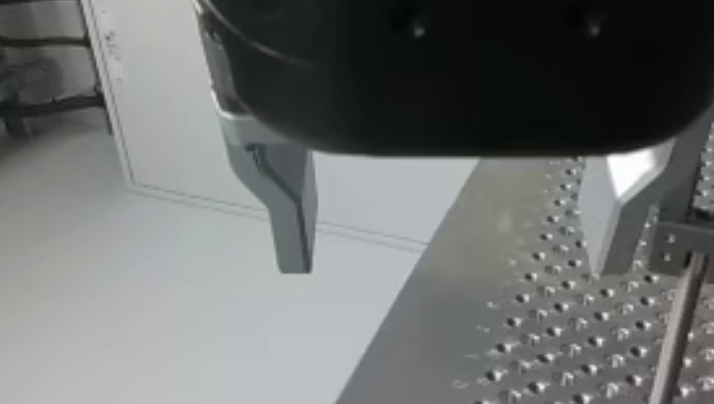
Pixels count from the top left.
Query: Please compute the straight-line distance between the spot at x=321, y=259 and the post at x=678, y=355. Give it in m.
Result: 1.30
Query: Work out which of the spot at x=113, y=264 and the post at x=678, y=355 is closer to the camera.
Result: post at x=678, y=355
Query: What's the camera's distance to the spot at x=259, y=272? Give it in m.
Result: 1.54
Query: The spot at x=53, y=217 — depth? Give it in m.
Result: 1.71
Query: Let me check the distance from the spot at x=415, y=162 to the spot at x=95, y=379. Give it in m.
Result: 0.67
Query: Where along the depth axis is the spot at x=321, y=259, counting from the camera? Give it in m.
Result: 1.57
Query: Kindly provide the distance between the spot at x=259, y=272 and the spot at x=183, y=204. Give it in m.
Result: 0.31
Query: In this picture, how far from the camera is the spot at x=95, y=379? Give it in m.
Result: 1.31
